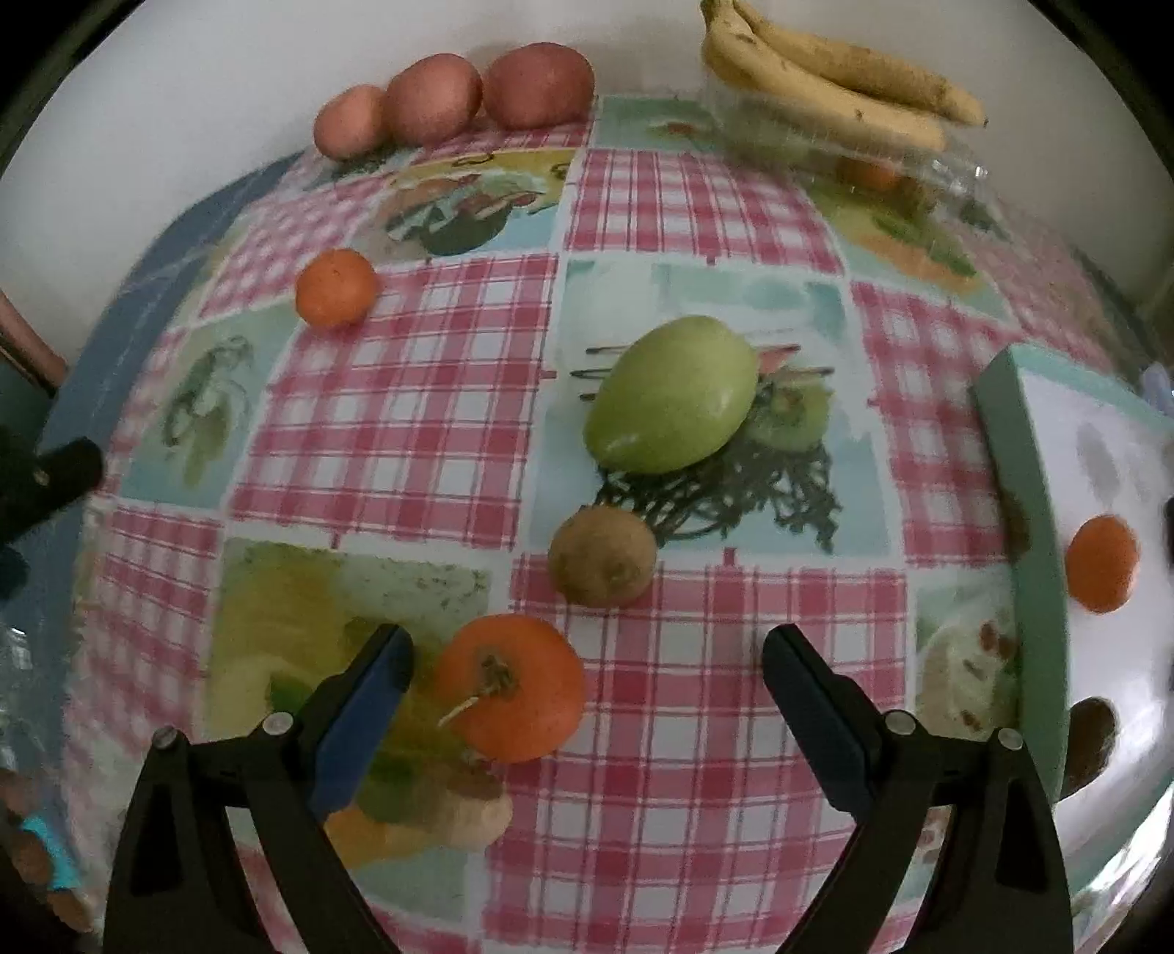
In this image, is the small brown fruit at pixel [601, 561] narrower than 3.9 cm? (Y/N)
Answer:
Y
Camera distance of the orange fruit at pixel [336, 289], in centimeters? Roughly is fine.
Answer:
15 cm
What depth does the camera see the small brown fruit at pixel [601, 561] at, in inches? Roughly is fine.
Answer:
4 in
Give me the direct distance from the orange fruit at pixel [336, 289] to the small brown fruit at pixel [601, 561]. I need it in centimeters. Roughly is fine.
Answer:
15 cm
